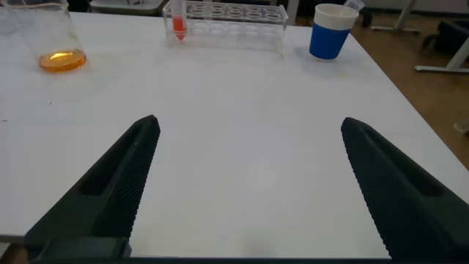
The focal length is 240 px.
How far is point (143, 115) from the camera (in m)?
0.34
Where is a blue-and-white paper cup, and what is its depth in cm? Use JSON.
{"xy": [335, 17], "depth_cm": 41.8}
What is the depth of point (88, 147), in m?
0.29
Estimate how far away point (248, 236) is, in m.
0.23
